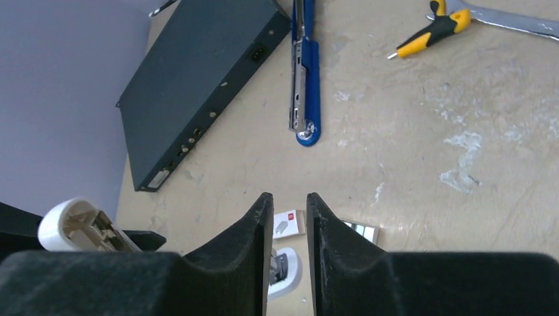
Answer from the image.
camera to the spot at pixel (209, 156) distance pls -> 56.0 cm.
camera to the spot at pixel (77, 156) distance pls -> 74.2 cm.
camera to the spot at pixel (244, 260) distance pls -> 7.1 cm.
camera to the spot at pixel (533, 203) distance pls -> 24.8 cm.
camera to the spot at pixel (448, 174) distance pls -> 29.6 cm.
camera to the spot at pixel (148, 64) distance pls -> 69.9 cm.
